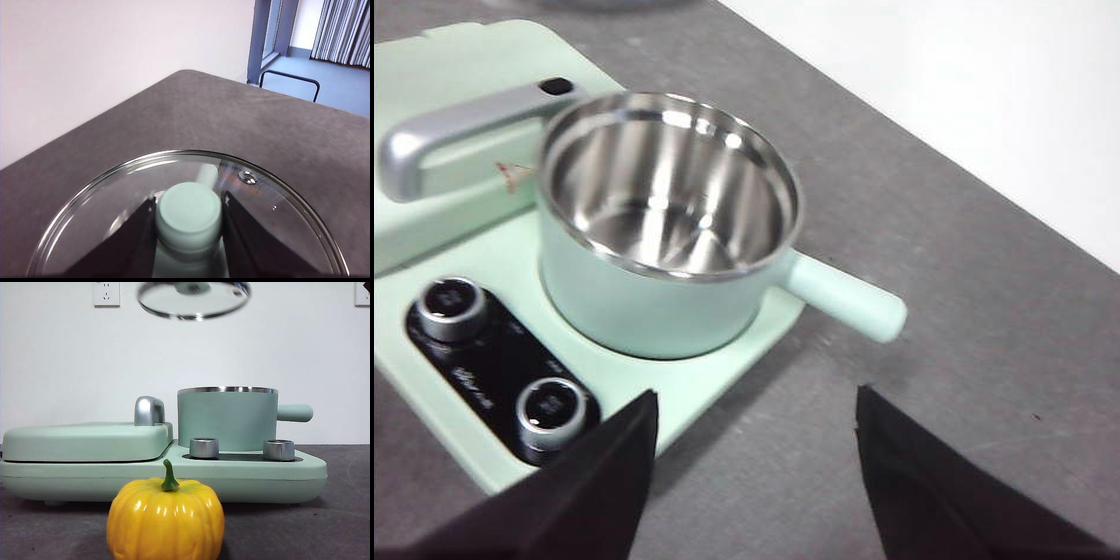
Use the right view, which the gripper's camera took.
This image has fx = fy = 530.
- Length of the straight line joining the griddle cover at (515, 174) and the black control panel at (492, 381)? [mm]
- Straight line: 138mm.
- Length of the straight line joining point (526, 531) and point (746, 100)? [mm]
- Straight line: 636mm.
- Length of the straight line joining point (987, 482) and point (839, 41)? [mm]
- Straight line: 734mm.
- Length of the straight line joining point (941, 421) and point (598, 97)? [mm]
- Straight line: 353mm.
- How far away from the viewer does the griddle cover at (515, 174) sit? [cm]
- Looks like 35.3cm.
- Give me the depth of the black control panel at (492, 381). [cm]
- Somewhere near 29.5cm.
